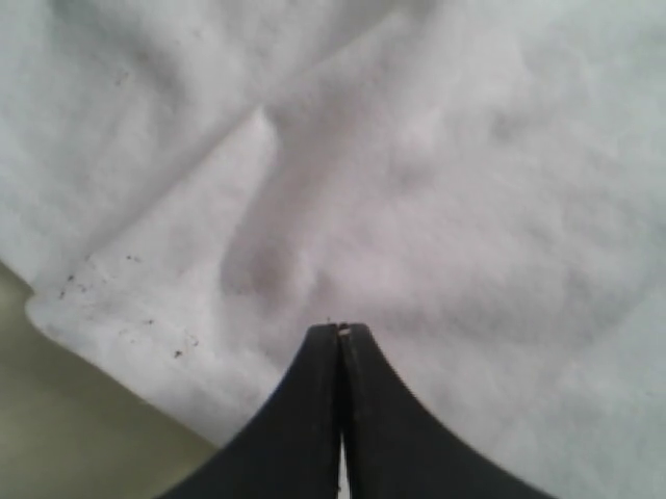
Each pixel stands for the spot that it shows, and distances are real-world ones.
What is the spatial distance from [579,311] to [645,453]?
0.150 ft

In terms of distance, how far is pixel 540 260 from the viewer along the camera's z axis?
15.1 centimetres

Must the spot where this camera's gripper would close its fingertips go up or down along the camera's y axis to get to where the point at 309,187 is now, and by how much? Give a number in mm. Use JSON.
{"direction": "up", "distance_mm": 43}

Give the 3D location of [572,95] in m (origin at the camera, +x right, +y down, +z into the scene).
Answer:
(0.070, -0.038, 0.149)

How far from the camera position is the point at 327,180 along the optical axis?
5.83 inches

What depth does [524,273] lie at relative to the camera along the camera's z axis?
0.496ft

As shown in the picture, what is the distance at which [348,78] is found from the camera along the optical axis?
144 millimetres

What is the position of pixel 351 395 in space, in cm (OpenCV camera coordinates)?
(0.3, 2.9, 8.7)

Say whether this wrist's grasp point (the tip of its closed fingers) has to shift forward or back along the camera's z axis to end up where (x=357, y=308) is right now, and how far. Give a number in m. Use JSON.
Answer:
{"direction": "forward", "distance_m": 0.030}

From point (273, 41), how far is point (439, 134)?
0.054m

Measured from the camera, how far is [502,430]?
15.1 centimetres

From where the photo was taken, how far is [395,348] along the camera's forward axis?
15.1 cm

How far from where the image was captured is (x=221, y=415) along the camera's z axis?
0.146m

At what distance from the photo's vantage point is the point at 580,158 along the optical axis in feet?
0.495

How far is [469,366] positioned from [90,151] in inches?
4.90

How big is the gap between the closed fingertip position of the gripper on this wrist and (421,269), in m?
0.044

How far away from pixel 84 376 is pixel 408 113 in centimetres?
12.4

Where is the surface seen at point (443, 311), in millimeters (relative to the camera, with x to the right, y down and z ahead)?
(33, 25, 151)

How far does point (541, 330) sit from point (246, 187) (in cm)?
9.6

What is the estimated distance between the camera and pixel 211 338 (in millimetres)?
148

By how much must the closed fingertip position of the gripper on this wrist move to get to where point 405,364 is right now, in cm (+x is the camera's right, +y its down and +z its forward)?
(2.0, 0.9, 3.1)

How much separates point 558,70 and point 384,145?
0.054 m
